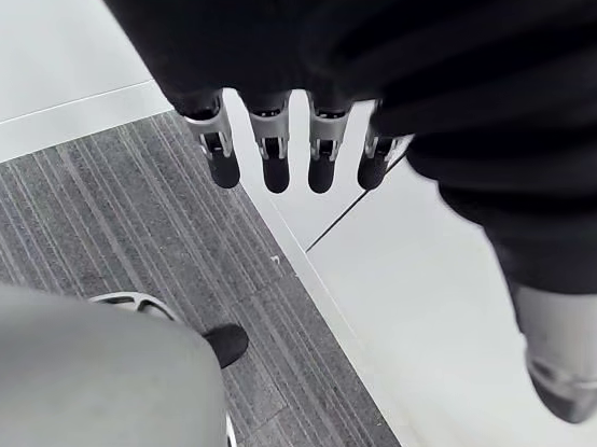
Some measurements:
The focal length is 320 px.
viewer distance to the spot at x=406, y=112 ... 2.5in
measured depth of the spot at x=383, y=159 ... 5.8in
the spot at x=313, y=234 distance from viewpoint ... 21.4in
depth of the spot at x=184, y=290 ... 26.5in
